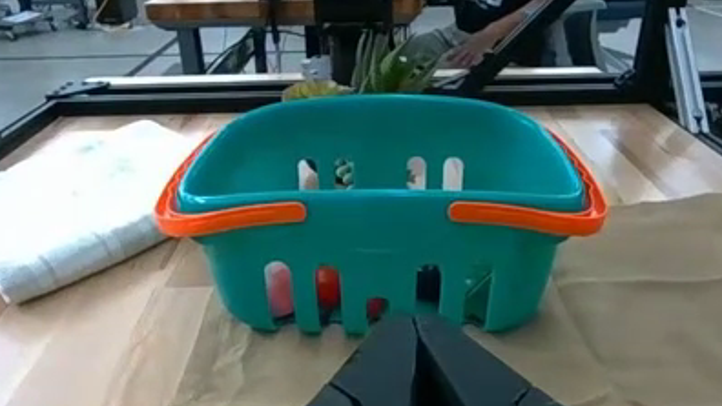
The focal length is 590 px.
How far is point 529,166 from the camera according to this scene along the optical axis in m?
0.385

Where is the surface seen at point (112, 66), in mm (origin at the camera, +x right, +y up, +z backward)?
(-1657, 906, -3991)

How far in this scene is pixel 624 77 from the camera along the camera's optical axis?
28.66 inches

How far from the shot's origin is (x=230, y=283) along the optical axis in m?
0.321

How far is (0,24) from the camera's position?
187.97 inches

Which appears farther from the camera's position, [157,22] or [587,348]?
[157,22]

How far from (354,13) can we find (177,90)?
0.311 metres

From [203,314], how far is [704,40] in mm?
5153

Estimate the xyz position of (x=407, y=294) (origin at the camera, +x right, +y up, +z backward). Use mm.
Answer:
(25, -49, -312)

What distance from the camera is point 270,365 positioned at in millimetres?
316

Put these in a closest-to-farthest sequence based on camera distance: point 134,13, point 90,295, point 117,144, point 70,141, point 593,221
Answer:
point 593,221
point 90,295
point 117,144
point 70,141
point 134,13

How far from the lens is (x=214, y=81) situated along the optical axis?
31.58 inches

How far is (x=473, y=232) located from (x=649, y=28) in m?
0.540

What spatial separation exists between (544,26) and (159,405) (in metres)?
0.587

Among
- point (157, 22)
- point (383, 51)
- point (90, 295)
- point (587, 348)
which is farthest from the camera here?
point (157, 22)

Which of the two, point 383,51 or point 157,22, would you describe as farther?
point 157,22

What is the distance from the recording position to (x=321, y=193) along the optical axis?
275mm

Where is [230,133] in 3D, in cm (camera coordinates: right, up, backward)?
(-8.6, 4.5, -39.5)

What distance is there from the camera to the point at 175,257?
1.376ft

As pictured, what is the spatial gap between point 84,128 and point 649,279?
611 mm

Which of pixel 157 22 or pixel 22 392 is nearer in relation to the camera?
pixel 22 392

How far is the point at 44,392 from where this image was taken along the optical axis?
0.985 ft

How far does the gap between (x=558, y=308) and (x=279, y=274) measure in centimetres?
16.9
